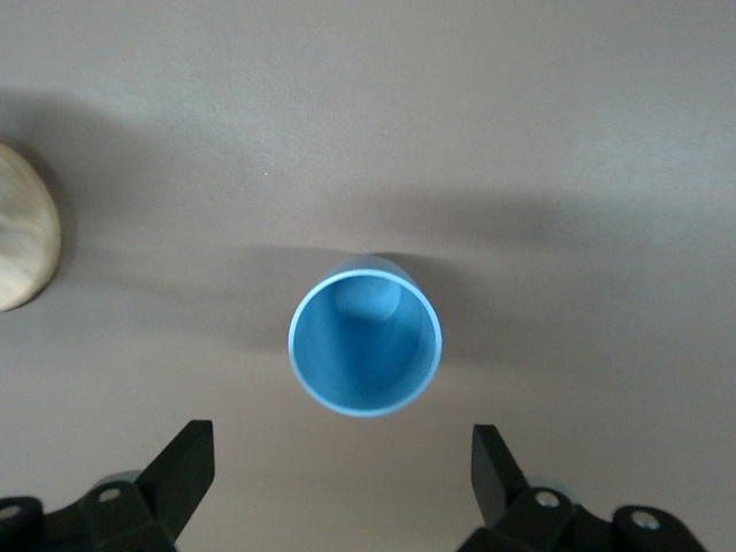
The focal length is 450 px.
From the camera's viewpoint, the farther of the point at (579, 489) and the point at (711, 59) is the point at (579, 489).
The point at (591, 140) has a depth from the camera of 30.2 centimeters.
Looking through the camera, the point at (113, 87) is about 29.4 centimeters away.
